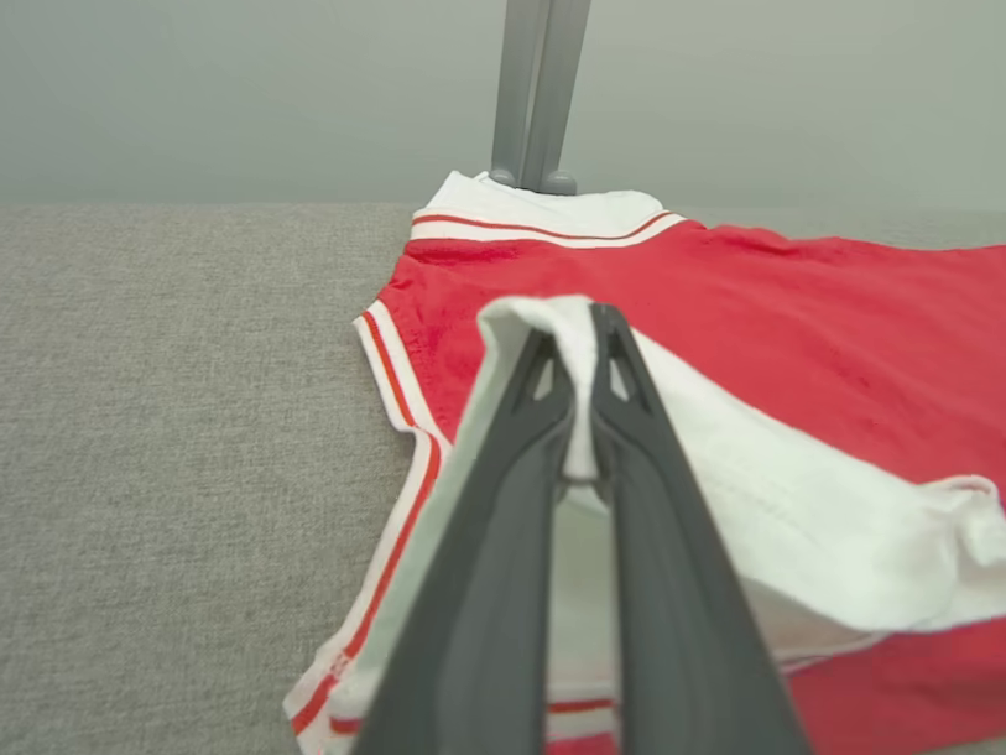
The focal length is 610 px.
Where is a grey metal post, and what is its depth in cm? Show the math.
Pixel: (550, 15)
Edge pixels: (505, 20), (584, 29)
Span in pixels = √((584 - 505)² + (29 - 20)²) = 80 px
Actual span ≈ 7.6 cm
Depth = focal length · actual span / span in pixels = 610 · 7.6 / 80 = 58.0 cm
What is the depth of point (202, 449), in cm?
19.3
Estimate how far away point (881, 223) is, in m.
0.432
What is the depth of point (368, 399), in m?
0.220
